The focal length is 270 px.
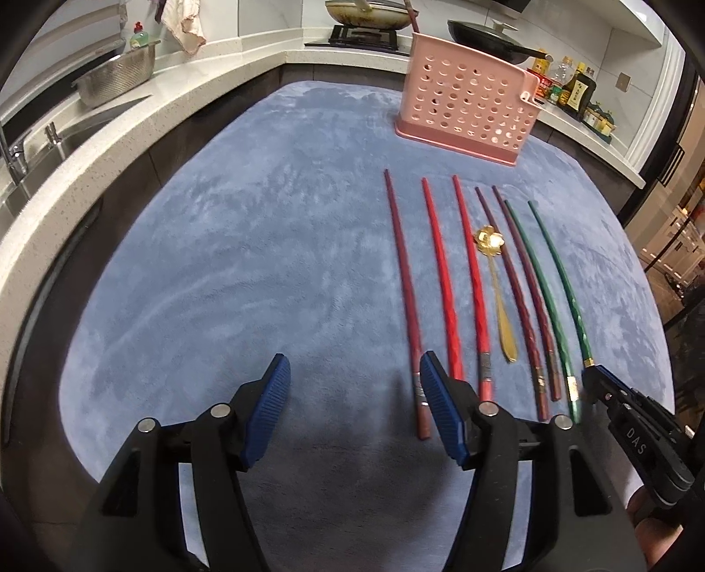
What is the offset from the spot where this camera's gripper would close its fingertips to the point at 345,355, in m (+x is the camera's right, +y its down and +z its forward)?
(-0.004, 0.007, 0.026)

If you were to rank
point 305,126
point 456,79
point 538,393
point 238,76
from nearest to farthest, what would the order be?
point 538,393 < point 456,79 < point 305,126 < point 238,76

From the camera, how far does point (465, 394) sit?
0.084m

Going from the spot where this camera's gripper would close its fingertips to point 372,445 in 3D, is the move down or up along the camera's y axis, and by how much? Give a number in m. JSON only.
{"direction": "down", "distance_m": 0.052}

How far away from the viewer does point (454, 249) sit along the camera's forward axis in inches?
8.31

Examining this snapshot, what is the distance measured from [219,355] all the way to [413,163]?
0.266 meters

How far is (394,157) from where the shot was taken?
28.0cm

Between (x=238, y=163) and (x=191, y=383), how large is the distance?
22.8cm

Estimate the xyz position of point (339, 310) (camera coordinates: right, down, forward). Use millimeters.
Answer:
(-9, 16, 172)

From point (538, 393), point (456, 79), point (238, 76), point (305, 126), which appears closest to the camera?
point (538, 393)

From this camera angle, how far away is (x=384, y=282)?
187 millimetres

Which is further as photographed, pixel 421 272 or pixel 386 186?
pixel 386 186

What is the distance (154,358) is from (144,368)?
12 millimetres

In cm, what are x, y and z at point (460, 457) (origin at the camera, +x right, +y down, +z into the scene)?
(3.1, 5.0, 6.2)

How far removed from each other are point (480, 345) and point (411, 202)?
0.141 metres

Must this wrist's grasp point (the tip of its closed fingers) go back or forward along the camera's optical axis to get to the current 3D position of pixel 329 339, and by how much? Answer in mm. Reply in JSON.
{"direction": "forward", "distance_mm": 30}

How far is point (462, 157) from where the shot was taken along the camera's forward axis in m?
0.305

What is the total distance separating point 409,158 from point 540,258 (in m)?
0.181

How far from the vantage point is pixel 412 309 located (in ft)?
0.578

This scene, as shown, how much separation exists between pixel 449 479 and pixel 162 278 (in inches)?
9.38

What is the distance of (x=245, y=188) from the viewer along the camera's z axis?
0.755ft

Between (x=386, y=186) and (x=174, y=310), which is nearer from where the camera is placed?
(x=174, y=310)

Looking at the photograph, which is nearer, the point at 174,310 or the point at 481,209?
the point at 174,310

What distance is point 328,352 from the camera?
0.156 metres

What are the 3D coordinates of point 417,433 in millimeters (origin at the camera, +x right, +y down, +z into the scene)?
(36, 84, 134)

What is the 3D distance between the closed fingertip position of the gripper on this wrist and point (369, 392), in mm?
31

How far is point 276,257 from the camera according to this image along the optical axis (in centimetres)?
18.9
